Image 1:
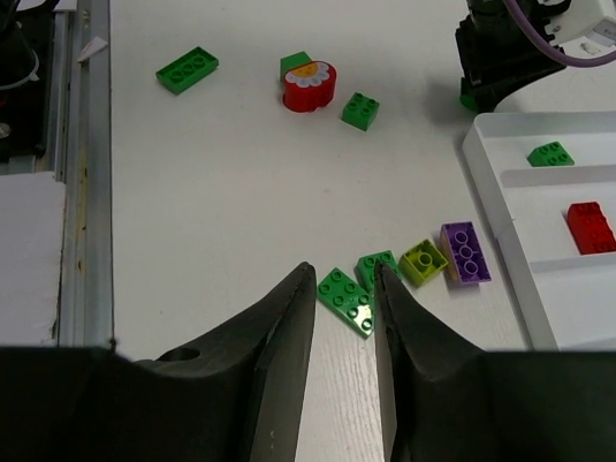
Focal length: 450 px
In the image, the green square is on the right.
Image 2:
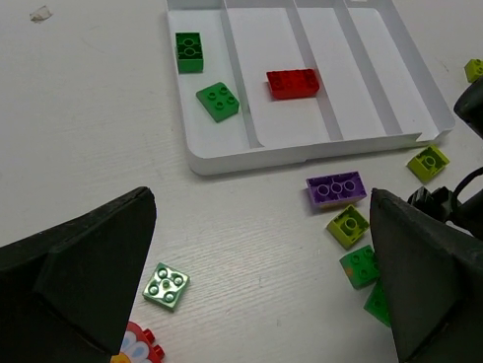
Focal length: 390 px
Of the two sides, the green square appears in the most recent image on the left.
